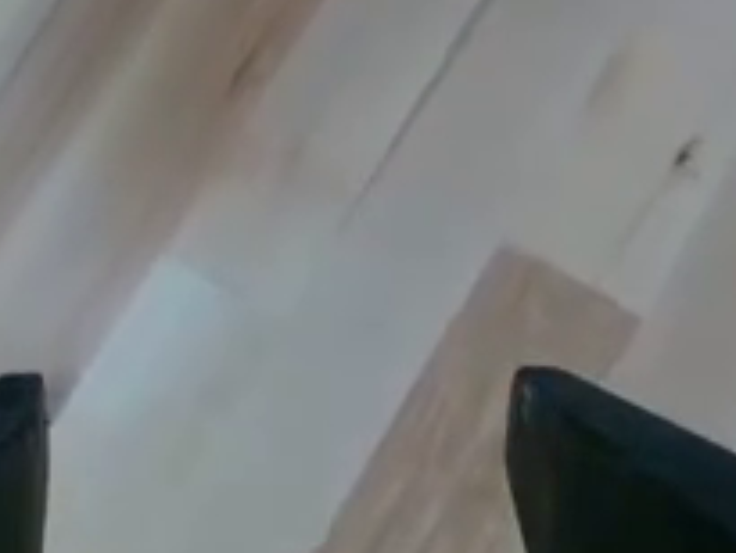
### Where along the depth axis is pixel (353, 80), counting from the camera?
Approx. 37.7 centimeters

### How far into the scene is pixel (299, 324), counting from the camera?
Approx. 36.4 centimeters

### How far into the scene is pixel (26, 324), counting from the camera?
Approx. 36.2 centimeters

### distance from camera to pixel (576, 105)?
Approx. 37.7 centimeters

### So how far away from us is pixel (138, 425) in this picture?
Approx. 35.8 centimeters

